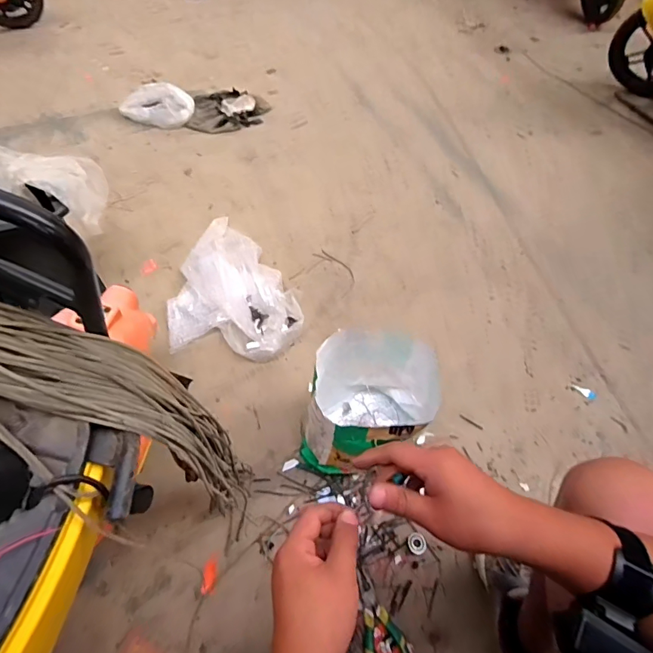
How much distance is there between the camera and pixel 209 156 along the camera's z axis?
1.581 metres

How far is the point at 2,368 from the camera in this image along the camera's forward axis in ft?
1.199

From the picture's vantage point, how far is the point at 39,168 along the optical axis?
0.957 m

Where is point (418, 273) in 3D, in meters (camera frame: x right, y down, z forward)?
(0.259, -0.150, 1.227)

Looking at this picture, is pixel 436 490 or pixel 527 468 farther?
pixel 527 468

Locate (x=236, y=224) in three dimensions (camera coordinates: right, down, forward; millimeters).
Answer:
(-284, -324, 1370)

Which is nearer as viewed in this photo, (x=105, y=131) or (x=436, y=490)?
(x=436, y=490)

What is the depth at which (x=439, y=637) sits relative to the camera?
0.760 metres

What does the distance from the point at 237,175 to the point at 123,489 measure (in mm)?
1332

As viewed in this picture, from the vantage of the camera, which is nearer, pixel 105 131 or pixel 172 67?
pixel 105 131

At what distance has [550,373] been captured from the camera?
3.489ft

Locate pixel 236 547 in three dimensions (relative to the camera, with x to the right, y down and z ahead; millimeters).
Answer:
(-173, 422, 828)

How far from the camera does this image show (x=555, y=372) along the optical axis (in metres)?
1.067

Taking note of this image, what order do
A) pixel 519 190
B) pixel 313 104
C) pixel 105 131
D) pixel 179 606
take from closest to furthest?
pixel 179 606
pixel 519 190
pixel 105 131
pixel 313 104

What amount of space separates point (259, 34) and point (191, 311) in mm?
1781

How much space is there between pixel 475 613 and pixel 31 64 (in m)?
2.627

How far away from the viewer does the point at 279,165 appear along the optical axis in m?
1.542

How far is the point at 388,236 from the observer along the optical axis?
1332mm

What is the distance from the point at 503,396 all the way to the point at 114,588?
2.932 feet

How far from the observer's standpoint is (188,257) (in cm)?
124.4

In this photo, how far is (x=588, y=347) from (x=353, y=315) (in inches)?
23.70

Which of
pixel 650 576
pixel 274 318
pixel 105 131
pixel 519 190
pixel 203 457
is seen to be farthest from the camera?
pixel 105 131

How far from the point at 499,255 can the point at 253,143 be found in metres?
0.975
